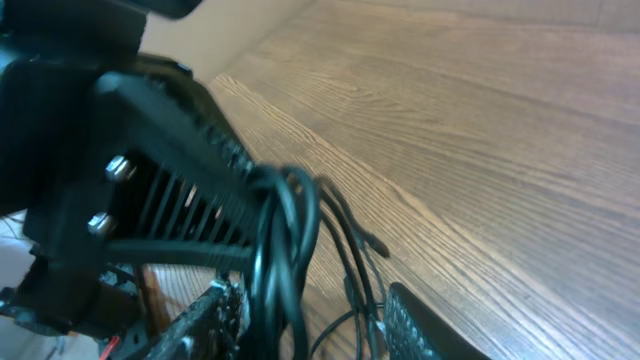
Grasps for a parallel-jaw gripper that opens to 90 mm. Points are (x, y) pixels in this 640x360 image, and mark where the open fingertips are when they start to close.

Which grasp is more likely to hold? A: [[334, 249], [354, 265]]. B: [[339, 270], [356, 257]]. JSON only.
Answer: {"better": "B", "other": "slips"}

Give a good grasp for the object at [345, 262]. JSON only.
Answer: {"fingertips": [[324, 264], [364, 251]]}

